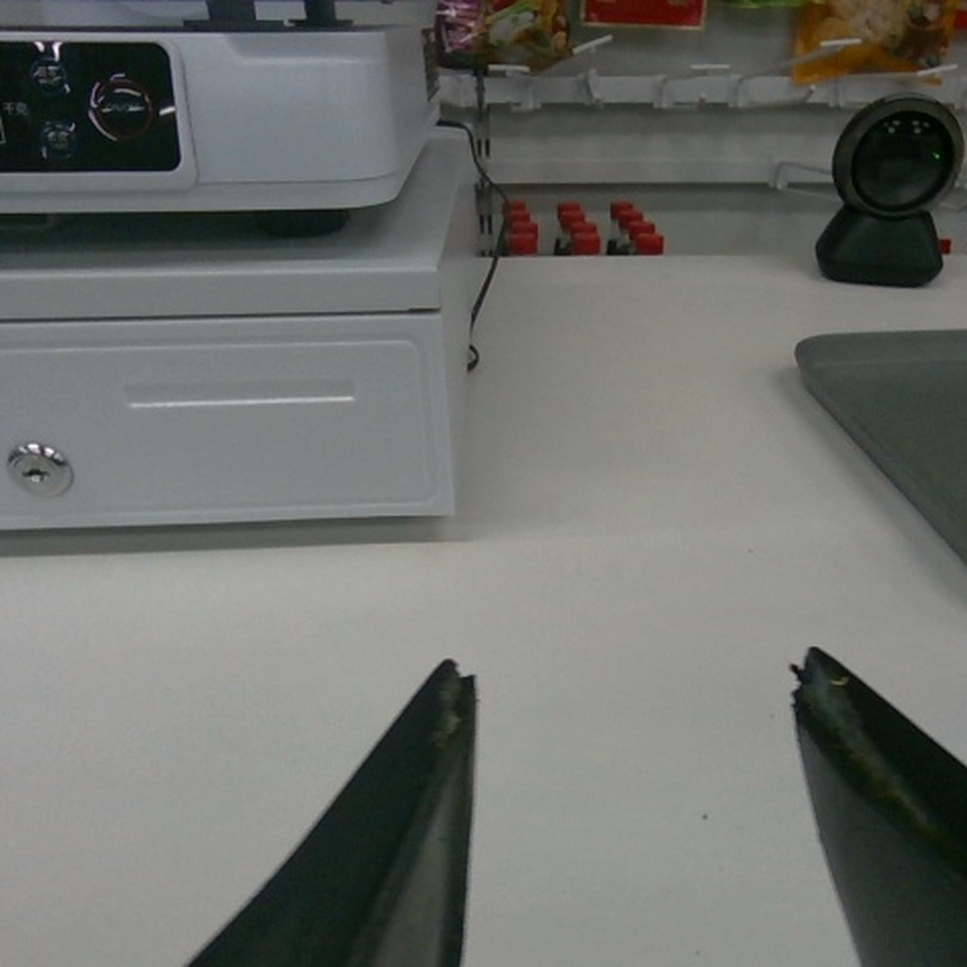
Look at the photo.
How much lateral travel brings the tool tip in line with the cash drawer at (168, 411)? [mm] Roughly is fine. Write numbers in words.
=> Left: one hundred forty-two millimetres
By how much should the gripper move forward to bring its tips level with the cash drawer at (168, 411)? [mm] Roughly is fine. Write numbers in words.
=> One hundred eighty-six millimetres
